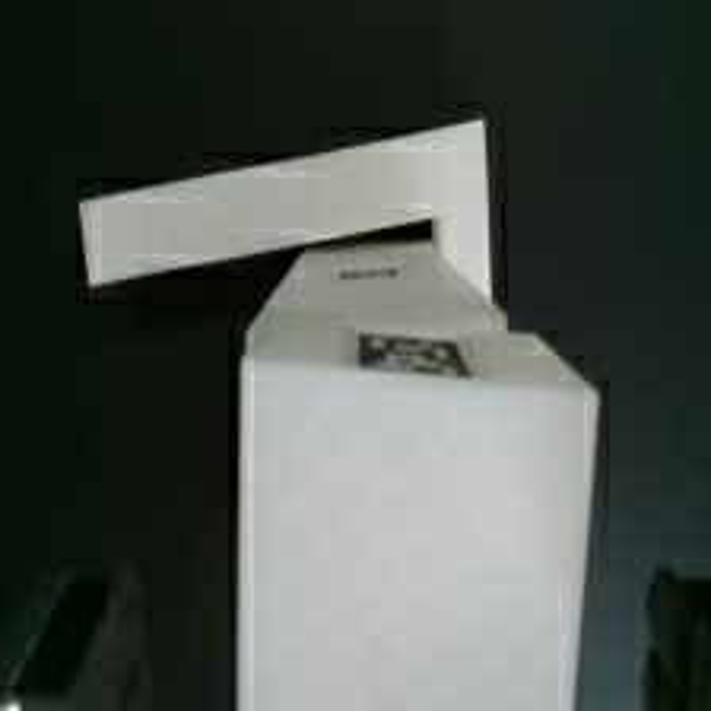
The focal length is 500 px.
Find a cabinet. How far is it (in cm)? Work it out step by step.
Location: (420, 509)
Endpoints: (239, 487), (571, 370)
Apparent size = √((571 − 239)² + (487 − 370)²) = 352 px
Physical size ≈ 5.9 cm
Distance from the camera = focal length × physical size ÷ apparent size = 500 × 5.9 ÷ 352 = 8.4 cm
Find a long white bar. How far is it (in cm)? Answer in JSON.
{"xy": [287, 207], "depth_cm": 21.2}
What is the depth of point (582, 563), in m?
0.09
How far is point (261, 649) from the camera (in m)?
0.09
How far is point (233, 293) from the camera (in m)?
0.24
